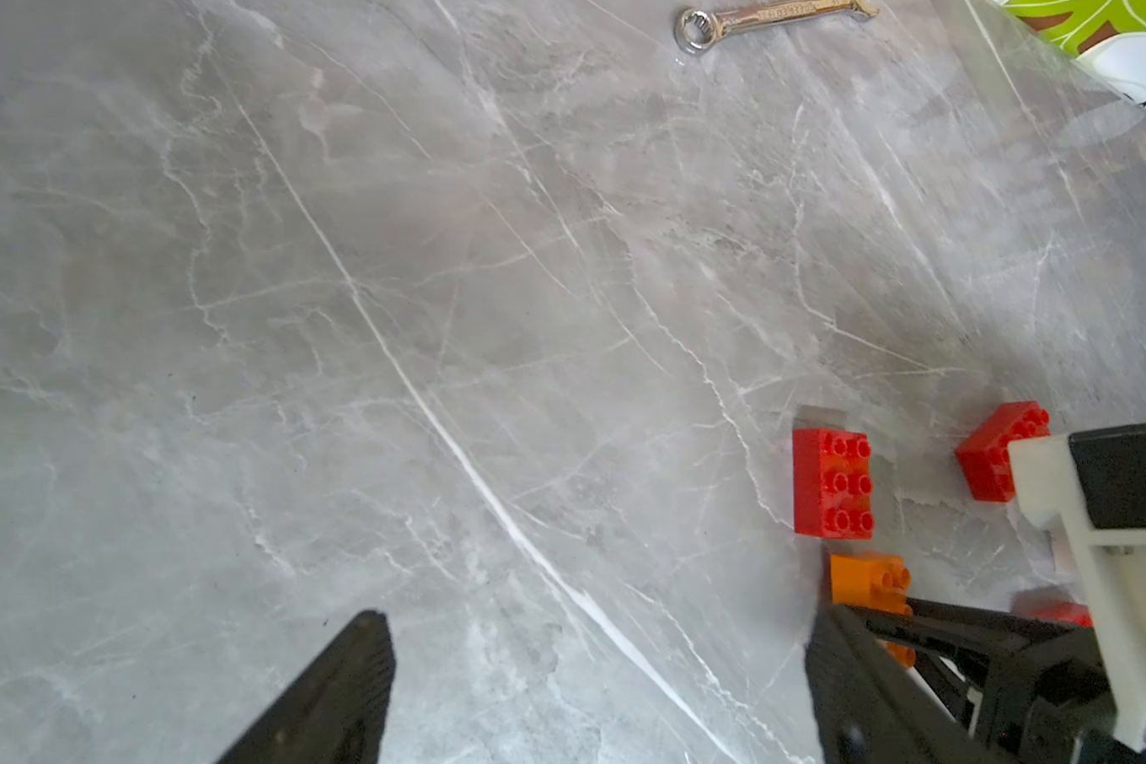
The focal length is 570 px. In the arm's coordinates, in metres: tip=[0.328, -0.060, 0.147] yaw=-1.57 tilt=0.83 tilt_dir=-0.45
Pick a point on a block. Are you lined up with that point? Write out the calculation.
Block: at (982, 460)
Where the gripper would land if it went straight down: (444, 557)
Error right in the picture ≈ 0.303 m
Error up in the picture ≈ 0.036 m
Picture right, in the arm's axes = (cos(yaw), sin(yaw)) = (cos(-1.57), sin(-1.57)) = (0.001, -1.000)
Picture up, in the arm's axes = (-sin(yaw), cos(yaw)) = (1.000, 0.001)
Move = error right × picture right + error up × picture up = 0.303 × (0.001, -1.000) + 0.036 × (1.000, 0.001) = (0.036, -0.303) m
Target = tip + move = (0.328, -0.060) + (0.036, -0.303) = (0.364, -0.363) m
Length of the move = √(0.036² + (-0.303)²) = 0.305 m
Lined up (within 0.02 m)? 0.305 ≥ 0.02, so no
